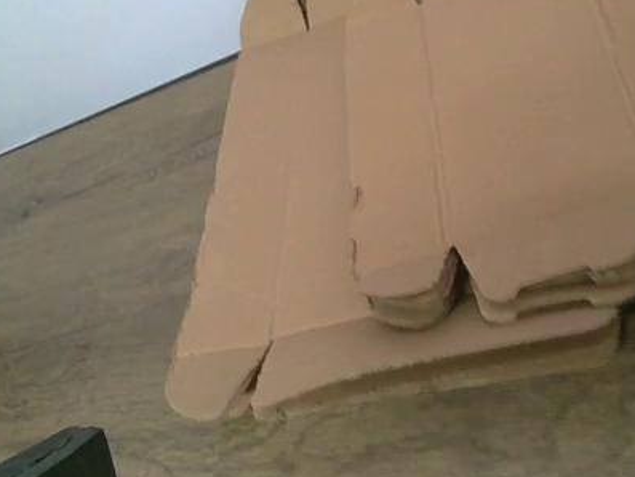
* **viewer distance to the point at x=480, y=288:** 24.5 cm.
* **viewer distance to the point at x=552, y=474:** 22.6 cm.
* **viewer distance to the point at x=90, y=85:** 60.0 cm.
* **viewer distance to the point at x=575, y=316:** 21.6 cm.
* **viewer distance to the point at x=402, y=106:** 33.8 cm.
